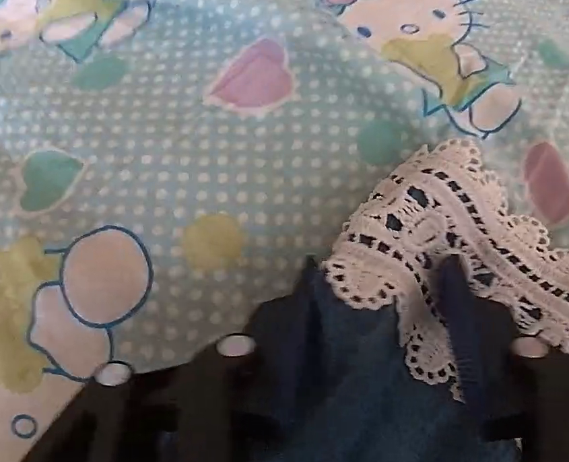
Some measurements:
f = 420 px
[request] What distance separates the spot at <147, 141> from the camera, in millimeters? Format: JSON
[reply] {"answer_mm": 137}
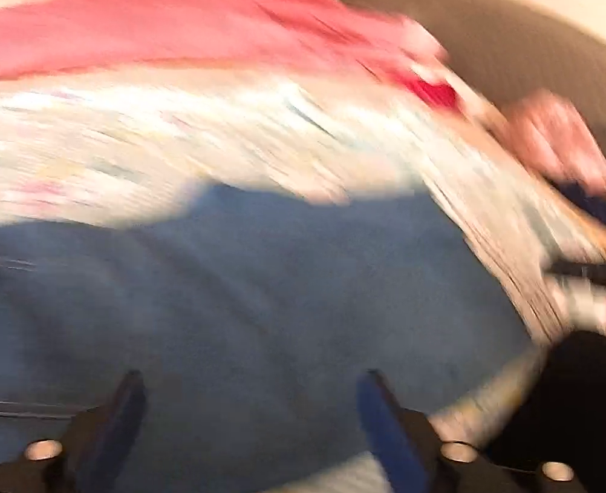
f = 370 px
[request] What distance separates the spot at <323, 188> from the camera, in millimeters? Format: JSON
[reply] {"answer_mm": 379}
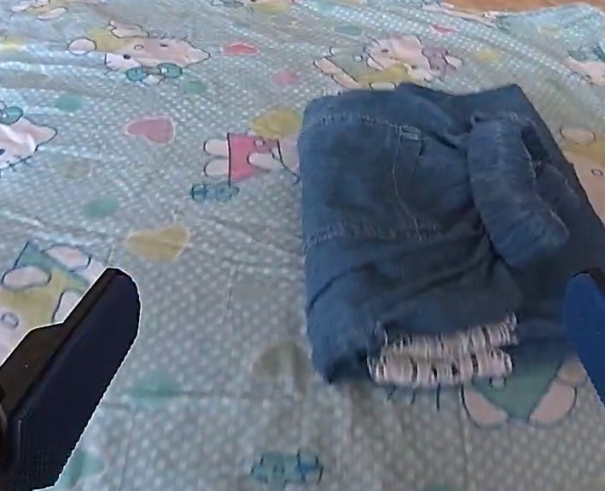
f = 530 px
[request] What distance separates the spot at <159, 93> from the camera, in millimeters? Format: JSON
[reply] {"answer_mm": 392}
